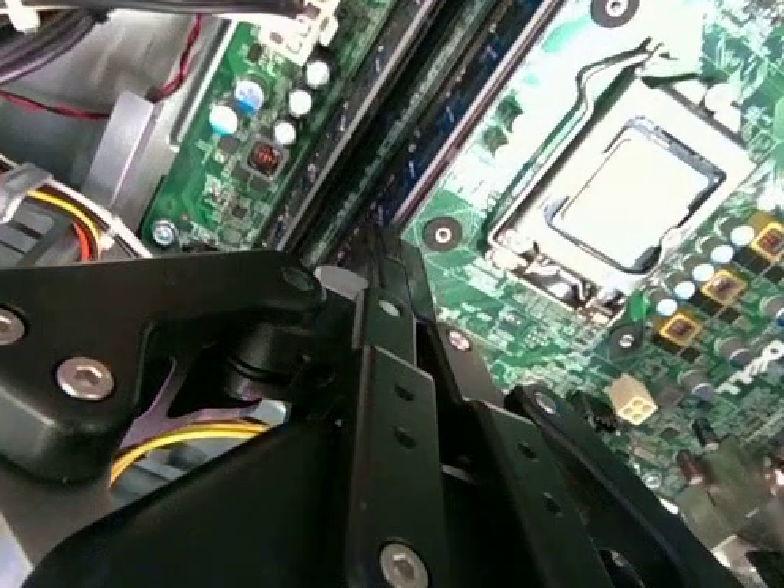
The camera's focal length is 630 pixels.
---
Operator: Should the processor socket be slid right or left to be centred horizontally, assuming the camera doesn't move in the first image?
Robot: left
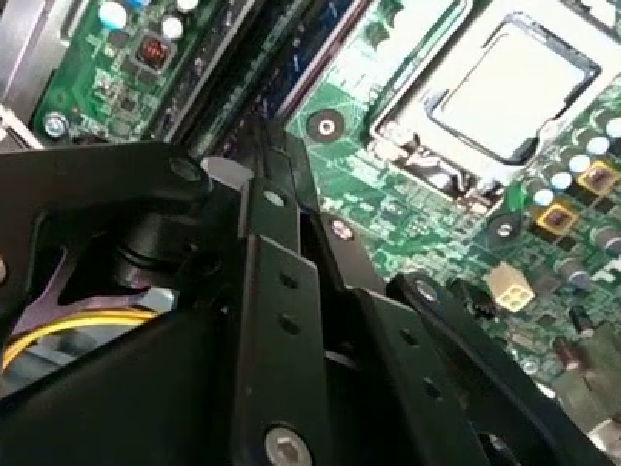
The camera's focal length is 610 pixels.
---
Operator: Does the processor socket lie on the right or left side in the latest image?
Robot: right
